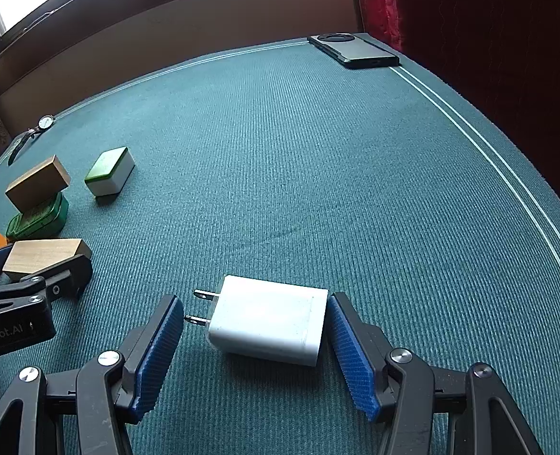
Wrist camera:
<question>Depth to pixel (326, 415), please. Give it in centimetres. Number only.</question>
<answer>9.8</answer>
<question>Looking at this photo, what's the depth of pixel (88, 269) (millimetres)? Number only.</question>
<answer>155</answer>
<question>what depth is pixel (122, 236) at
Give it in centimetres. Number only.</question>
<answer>17.6</answer>
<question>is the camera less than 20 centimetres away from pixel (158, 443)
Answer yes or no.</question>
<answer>Yes.</answer>
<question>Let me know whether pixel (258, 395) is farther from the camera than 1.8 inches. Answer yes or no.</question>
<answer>Yes.</answer>
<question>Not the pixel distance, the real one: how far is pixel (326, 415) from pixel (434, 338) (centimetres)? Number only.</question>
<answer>5.7</answer>
